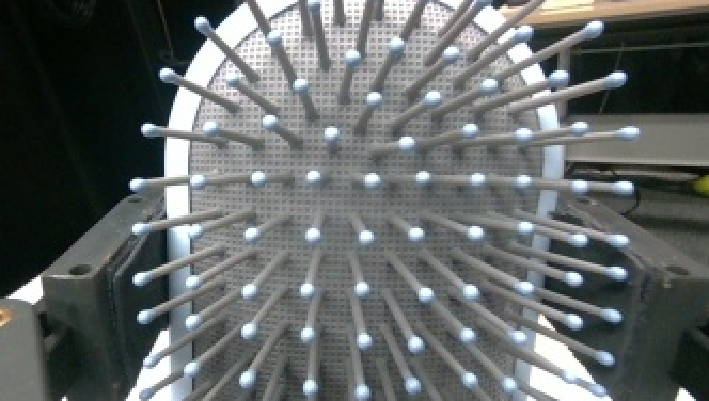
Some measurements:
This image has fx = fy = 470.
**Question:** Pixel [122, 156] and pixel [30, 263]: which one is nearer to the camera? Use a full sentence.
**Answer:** In the comparison between pixel [122, 156] and pixel [30, 263], the closer to the camera is pixel [30, 263].

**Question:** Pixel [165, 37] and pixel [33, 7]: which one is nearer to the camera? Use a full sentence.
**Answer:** In the comparison between pixel [165, 37] and pixel [33, 7], the closer to the camera is pixel [33, 7].

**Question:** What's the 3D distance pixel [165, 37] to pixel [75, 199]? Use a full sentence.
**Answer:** Between pixel [165, 37] and pixel [75, 199], the distance is 50.1cm.

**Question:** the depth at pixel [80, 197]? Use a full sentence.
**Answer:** From where the picture was taken, pixel [80, 197] is about 114.5cm away.

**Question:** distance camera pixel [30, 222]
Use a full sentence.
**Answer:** From the viewpoint of this photo, pixel [30, 222] is 103.0cm away.

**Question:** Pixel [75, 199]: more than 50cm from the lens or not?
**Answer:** Yep

